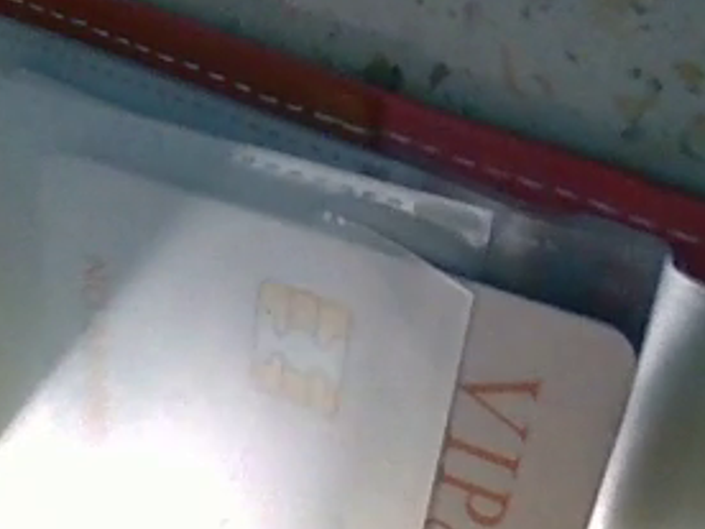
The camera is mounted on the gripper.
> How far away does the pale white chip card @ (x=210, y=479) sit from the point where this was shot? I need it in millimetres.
About 102 mm.
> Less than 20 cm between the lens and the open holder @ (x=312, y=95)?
Yes.
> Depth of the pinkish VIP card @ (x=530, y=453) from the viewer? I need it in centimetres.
About 8.0 cm.
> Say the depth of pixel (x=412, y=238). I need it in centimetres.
About 8.1 cm.
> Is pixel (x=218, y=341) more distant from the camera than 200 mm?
No.
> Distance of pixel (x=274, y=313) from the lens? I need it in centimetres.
About 9.0 cm.
